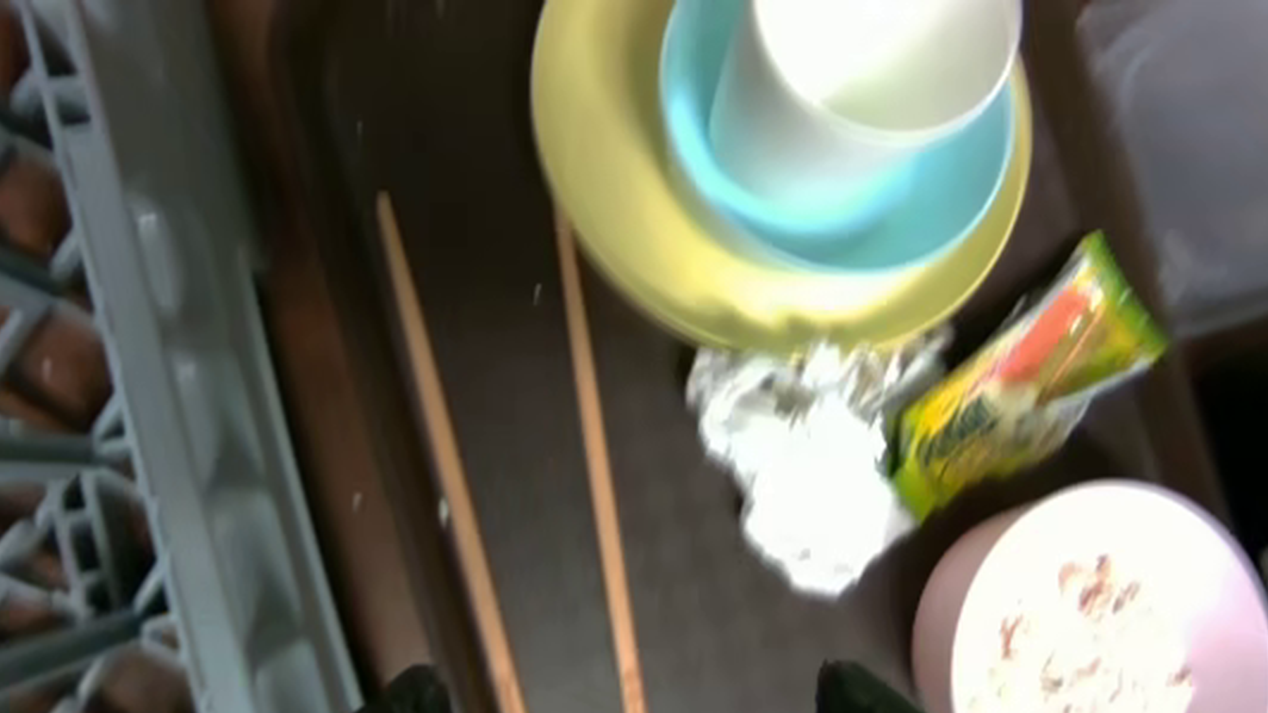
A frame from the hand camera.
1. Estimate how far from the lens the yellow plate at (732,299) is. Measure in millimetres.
roughly 273 mm
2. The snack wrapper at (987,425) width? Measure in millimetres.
roughly 45 mm
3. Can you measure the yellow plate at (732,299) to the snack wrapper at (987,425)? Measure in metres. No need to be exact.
roughly 0.11 m
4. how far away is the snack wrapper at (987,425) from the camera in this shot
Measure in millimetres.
roughly 287 mm
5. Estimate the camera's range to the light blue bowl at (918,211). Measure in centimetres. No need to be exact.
roughly 26 cm
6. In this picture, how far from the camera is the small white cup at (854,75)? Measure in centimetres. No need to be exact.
roughly 20 cm
